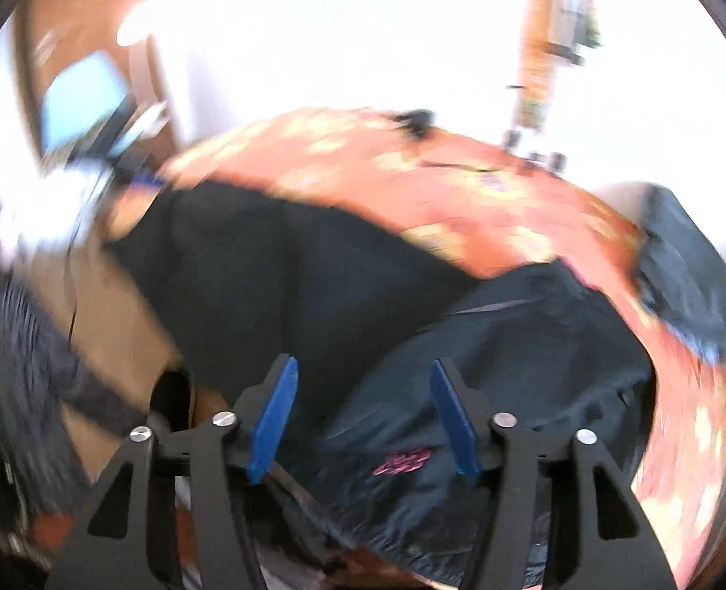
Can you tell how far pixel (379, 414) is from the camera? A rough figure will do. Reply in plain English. Estimated at 18 cm.
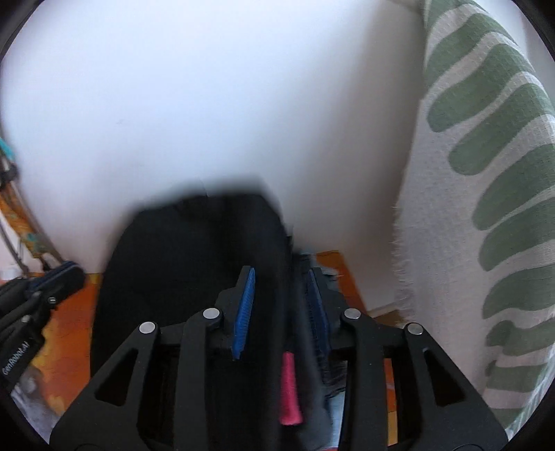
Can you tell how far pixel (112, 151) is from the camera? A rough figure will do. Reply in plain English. Estimated at 17 cm.
